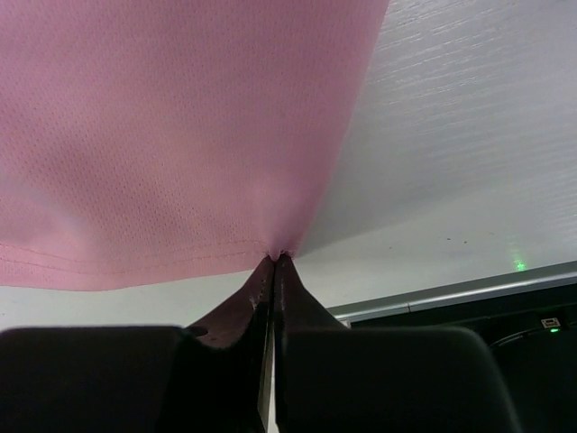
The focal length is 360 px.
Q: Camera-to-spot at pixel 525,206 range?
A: 0.128 m
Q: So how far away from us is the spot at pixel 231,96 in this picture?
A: 0.092 m
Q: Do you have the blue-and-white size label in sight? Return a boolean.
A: false
